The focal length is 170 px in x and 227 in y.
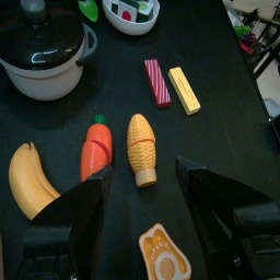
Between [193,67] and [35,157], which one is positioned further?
[193,67]

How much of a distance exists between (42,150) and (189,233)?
8.36 inches

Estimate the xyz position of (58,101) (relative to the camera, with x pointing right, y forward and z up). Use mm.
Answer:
(-122, 253, 45)

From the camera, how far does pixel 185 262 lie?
18.7 cm

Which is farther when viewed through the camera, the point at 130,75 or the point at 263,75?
the point at 263,75

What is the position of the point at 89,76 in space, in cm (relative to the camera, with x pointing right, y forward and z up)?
(-8.4, 28.1, 7.9)

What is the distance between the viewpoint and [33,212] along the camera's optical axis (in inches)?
6.75

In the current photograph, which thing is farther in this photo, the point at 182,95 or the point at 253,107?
the point at 253,107

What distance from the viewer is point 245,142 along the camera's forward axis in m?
0.309

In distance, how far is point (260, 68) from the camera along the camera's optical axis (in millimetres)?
1580

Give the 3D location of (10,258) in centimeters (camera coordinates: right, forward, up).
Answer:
(-13.6, 17.8, -9.2)

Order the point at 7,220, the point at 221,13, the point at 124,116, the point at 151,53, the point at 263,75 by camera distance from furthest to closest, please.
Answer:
the point at 263,75 → the point at 221,13 → the point at 151,53 → the point at 124,116 → the point at 7,220

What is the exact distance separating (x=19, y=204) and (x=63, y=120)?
101mm

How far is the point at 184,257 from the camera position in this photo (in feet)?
0.620

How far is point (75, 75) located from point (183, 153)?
7.18 inches

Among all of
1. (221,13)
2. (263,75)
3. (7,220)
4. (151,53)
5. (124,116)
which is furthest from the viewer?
(263,75)

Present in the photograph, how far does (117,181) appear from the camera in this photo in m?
0.232

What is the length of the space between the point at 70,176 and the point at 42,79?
0.320ft

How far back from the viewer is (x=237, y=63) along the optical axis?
39.1cm

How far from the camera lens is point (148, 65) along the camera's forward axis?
0.307 m

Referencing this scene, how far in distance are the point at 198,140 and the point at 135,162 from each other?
126mm

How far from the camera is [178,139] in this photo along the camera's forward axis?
10.93 inches

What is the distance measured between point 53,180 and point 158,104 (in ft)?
0.575
